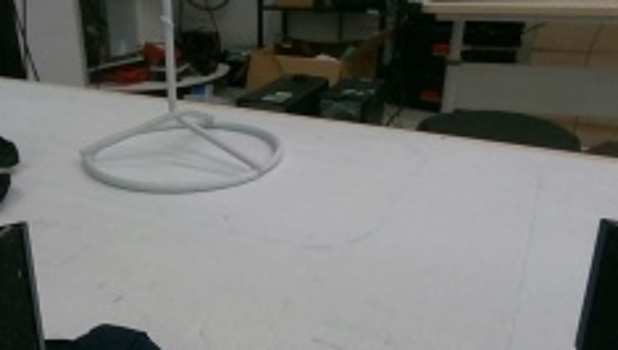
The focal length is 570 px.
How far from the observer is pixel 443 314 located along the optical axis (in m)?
0.229

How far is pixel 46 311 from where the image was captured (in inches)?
8.60

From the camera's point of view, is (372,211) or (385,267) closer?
(385,267)

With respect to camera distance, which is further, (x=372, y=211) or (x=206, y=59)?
(x=206, y=59)

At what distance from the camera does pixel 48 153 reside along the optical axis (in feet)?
1.290

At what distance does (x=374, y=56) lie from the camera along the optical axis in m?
2.777

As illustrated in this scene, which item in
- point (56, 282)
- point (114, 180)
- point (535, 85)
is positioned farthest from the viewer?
point (535, 85)

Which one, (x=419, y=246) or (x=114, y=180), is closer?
(x=419, y=246)

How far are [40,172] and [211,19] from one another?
3.272 meters

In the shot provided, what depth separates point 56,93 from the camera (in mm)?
563

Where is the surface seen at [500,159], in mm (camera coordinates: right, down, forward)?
(127, -10, 400)

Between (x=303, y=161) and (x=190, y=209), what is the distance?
9.9 cm

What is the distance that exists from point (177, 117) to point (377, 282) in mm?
226

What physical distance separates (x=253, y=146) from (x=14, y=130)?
20.0 centimetres

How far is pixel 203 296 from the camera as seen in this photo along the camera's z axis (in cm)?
23.4

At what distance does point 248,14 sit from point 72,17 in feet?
3.789

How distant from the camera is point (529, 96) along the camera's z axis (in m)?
1.847

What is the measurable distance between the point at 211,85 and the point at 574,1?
212.6 centimetres

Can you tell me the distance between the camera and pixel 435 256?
0.273 meters

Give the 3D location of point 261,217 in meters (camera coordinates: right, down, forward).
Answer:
(-0.026, 0.023, 0.308)

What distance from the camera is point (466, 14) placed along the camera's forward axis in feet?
4.584

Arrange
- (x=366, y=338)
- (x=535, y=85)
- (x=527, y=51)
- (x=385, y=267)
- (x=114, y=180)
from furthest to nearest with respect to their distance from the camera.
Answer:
(x=527, y=51), (x=535, y=85), (x=114, y=180), (x=385, y=267), (x=366, y=338)

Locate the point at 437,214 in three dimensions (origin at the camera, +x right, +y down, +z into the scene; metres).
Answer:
(0.068, 0.022, 0.316)
